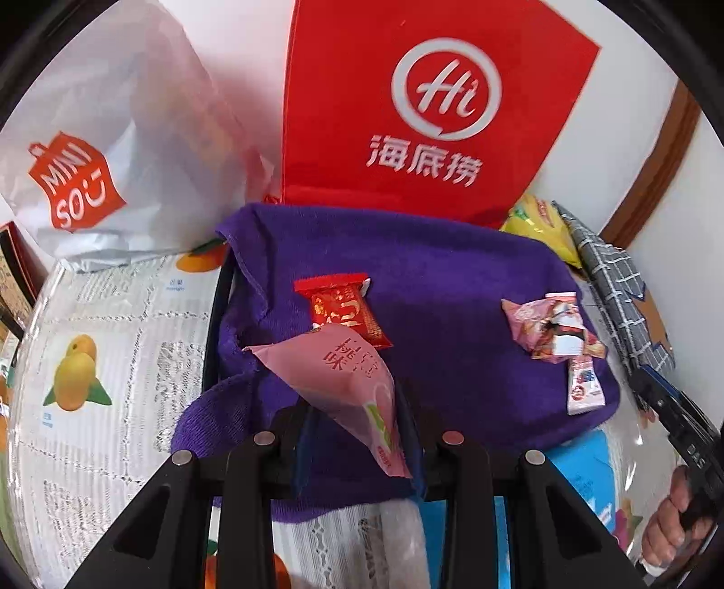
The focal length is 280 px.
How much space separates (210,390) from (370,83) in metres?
0.21

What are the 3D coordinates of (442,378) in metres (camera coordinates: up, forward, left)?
(-0.045, 0.187, -0.060)

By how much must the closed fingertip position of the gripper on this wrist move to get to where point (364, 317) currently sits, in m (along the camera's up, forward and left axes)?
(0.033, 0.048, -0.005)

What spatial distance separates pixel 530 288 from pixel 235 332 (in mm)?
283

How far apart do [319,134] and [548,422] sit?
289mm

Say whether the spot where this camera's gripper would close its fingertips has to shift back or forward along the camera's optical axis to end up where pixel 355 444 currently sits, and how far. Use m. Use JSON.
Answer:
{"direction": "forward", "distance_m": 0.020}

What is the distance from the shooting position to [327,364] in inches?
3.54

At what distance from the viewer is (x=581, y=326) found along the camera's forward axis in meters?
0.17

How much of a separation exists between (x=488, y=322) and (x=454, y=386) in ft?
0.24

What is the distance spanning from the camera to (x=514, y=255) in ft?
0.88

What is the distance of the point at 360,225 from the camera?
22.7 centimetres

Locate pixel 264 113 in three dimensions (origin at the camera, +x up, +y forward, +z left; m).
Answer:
(0.213, 0.226, 0.098)

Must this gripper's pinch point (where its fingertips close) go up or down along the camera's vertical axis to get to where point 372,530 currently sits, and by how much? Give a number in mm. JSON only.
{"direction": "down", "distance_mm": 91}

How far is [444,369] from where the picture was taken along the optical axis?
0.19m

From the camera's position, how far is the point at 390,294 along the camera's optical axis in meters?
0.22

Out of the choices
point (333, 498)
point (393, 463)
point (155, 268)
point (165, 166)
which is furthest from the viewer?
point (155, 268)

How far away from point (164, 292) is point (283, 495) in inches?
7.59

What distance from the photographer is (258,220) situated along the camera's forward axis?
0.670 feet

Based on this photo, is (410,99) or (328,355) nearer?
(328,355)

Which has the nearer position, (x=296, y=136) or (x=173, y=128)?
(x=173, y=128)

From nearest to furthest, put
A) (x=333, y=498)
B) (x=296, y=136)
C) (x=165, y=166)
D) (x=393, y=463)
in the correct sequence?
(x=393, y=463), (x=333, y=498), (x=165, y=166), (x=296, y=136)

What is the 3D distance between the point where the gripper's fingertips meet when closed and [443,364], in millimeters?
89

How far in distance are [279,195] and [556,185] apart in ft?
1.44

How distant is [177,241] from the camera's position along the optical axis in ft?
0.63

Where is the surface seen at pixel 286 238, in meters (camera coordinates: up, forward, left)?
(0.063, 0.220, 0.059)

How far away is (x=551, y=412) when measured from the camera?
185 mm

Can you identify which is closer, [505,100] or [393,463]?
[393,463]
